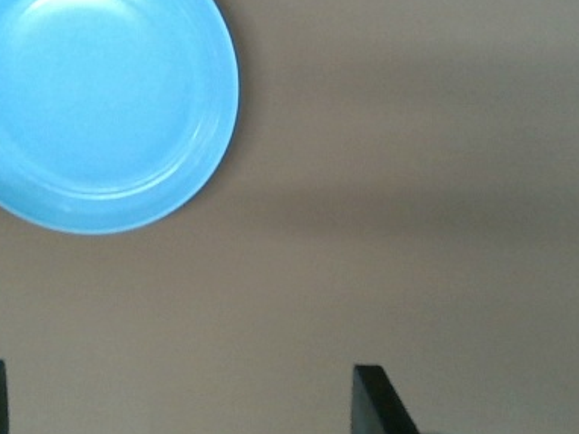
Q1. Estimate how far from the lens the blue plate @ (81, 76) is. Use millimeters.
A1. 364 mm

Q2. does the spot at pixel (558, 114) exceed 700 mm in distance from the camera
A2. No

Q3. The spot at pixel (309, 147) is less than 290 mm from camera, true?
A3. No

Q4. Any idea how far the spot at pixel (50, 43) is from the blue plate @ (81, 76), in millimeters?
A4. 28 mm

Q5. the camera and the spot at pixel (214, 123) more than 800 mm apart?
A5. No

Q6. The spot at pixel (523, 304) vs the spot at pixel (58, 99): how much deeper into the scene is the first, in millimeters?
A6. 97 mm

